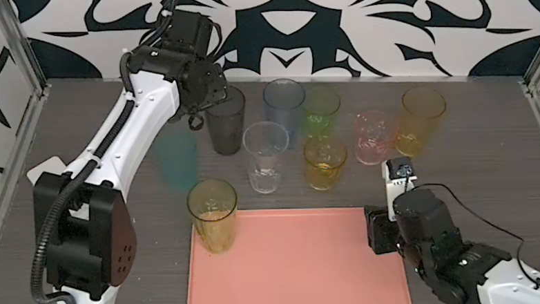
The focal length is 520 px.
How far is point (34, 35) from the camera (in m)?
1.188
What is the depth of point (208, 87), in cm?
86.1
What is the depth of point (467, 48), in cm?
122.6
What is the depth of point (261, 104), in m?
1.019
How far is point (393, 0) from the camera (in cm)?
113.6
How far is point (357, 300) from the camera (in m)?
0.905
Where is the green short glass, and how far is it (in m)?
(320, 103), 1.077 m
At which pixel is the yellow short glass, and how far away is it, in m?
(325, 156), 1.052 m
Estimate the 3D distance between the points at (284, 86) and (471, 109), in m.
0.503
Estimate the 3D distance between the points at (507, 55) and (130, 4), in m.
0.873
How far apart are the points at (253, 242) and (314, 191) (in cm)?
16.0
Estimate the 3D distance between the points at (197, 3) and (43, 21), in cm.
34.4
